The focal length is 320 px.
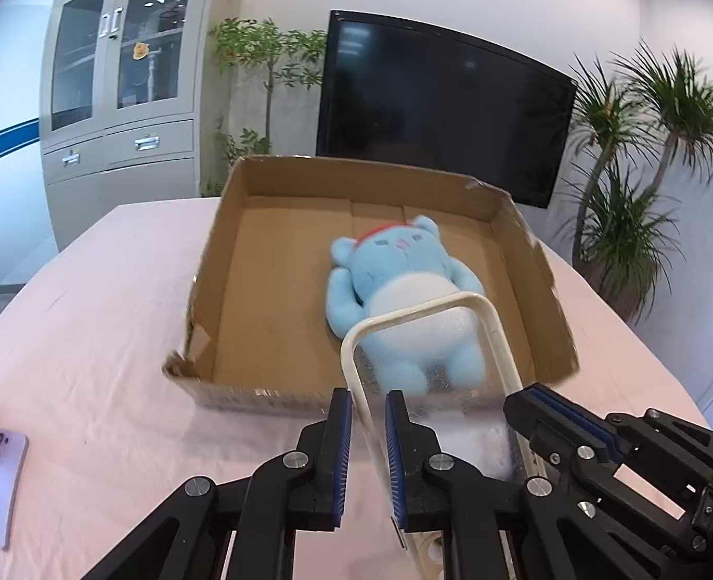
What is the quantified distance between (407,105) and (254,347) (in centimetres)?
115.4

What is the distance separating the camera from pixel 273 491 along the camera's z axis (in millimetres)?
64

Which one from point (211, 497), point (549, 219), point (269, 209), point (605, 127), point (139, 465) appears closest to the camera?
point (211, 497)

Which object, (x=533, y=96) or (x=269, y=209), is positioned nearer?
(x=269, y=209)

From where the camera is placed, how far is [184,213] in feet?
2.848

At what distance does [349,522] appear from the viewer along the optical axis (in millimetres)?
251

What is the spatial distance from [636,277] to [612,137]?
26.53 inches

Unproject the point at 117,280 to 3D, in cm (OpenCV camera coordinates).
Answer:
(-51.3, -3.2, 55.2)

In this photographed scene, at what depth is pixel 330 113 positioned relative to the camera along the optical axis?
3.781ft

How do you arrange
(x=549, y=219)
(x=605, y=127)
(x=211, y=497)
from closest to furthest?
(x=211, y=497), (x=605, y=127), (x=549, y=219)

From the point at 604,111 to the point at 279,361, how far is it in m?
1.646

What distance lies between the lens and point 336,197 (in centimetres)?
54.1

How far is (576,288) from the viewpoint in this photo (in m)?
0.729

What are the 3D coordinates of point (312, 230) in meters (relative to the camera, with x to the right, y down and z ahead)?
(-0.069, -0.093, 0.499)

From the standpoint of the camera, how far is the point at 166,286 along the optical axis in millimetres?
550

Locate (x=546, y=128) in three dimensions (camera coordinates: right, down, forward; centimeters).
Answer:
(85.3, -75.5, 114.5)

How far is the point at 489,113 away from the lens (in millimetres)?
1125

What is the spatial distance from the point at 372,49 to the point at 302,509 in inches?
53.91

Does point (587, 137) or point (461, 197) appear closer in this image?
point (461, 197)

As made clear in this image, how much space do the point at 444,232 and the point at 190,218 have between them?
0.710m

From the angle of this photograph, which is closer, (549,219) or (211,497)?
(211,497)

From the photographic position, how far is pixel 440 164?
1255 millimetres

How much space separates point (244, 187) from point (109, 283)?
0.373 meters
